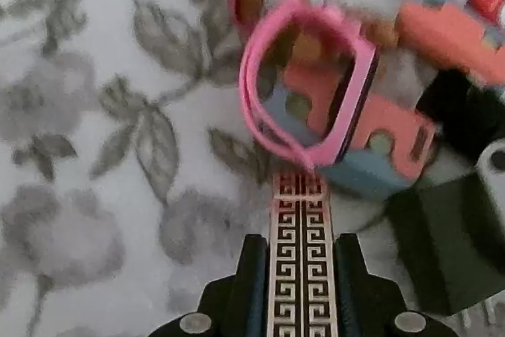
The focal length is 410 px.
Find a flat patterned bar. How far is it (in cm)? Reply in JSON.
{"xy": [301, 284], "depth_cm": 10.9}
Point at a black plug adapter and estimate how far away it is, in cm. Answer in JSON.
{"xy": [450, 244], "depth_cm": 14.3}
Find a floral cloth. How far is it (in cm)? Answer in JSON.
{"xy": [0, 85], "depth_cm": 17.6}
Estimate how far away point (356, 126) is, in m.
0.15
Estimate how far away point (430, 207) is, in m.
0.15
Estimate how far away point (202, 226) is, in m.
0.16
